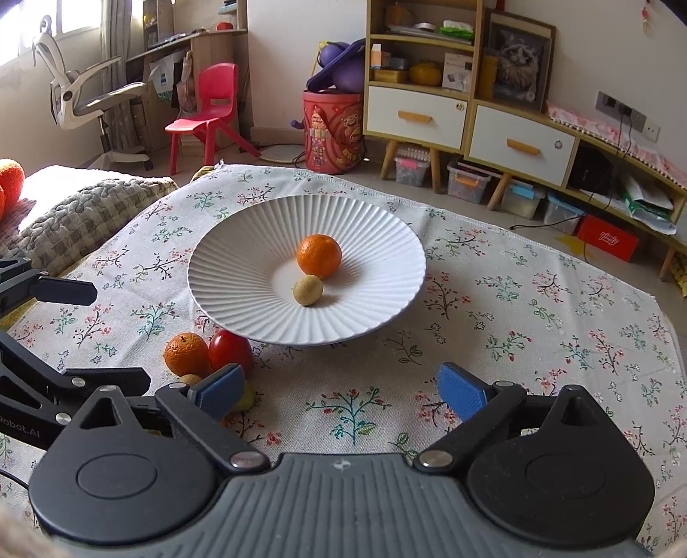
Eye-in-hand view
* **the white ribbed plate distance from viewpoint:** 0.300 m
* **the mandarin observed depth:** 0.281 m
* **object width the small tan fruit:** 0.028 m
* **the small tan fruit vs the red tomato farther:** the small tan fruit
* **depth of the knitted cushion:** 0.354 m
